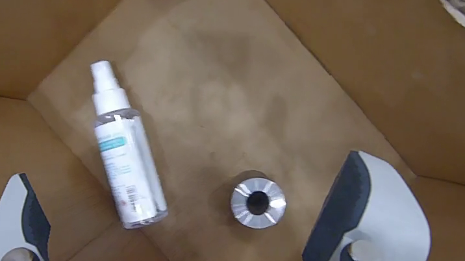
width across the spray bottle near <119, 127> (millimeters): 37
the spray bottle near <119, 127> length estimate (millimeters): 139
measured distance the small metal cylinder near <257, 200> to the spray bottle near <119, 127> (millimeters): 120
the small metal cylinder near <257, 200> width, estimated (millimeters): 40
